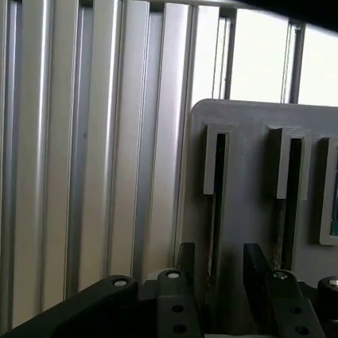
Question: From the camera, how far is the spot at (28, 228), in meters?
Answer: Around 0.194 meters.

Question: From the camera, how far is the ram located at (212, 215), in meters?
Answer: Around 0.175 meters.

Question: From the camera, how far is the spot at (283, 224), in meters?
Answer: Around 0.163 meters.

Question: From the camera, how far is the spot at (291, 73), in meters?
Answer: Around 0.177 meters.

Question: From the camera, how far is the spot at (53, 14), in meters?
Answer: Around 0.187 meters.

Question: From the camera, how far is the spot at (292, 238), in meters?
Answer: Around 0.149 meters.

